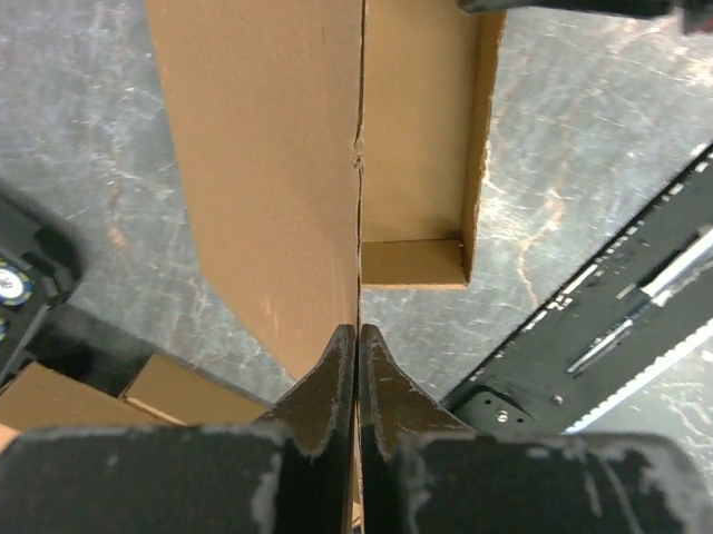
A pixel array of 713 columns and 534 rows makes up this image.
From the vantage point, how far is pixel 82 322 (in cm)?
46.6

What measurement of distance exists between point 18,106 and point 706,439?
2.194ft

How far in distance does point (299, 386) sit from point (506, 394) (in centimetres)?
41.2

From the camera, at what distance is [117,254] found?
423 millimetres

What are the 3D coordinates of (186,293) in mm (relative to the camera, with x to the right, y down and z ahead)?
(-153, 24, 437)

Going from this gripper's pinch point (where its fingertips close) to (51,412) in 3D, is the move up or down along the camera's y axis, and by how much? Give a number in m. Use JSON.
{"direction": "down", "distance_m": 0.098}

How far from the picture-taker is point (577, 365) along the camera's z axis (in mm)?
429

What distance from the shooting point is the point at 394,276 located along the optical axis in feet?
1.162

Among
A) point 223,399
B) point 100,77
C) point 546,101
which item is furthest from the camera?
point 223,399

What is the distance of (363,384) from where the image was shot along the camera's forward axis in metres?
0.093

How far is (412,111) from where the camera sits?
33.4 cm

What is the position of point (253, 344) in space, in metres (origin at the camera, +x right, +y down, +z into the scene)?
(-0.098, 0.074, 0.459)

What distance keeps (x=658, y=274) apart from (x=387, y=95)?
258mm

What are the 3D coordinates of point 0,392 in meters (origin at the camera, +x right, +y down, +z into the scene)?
(-0.281, 0.099, 0.381)

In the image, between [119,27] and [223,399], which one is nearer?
[119,27]

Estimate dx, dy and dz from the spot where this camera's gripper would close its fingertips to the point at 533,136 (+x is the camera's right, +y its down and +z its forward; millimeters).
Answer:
(124, -112, 189)

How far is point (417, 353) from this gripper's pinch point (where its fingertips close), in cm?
30.8

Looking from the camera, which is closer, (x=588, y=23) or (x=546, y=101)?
(x=588, y=23)

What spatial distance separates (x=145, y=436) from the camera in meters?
0.033

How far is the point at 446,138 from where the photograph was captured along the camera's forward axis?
340mm

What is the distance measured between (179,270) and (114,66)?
169 millimetres

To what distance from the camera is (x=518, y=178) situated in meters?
0.354

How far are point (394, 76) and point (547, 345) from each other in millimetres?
265

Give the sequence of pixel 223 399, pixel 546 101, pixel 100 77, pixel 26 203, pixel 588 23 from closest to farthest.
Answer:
pixel 588 23
pixel 546 101
pixel 100 77
pixel 26 203
pixel 223 399

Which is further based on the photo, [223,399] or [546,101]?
[223,399]

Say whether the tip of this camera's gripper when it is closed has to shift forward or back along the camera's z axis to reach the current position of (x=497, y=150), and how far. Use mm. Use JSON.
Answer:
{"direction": "forward", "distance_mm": 196}

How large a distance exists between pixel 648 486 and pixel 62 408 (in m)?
0.460
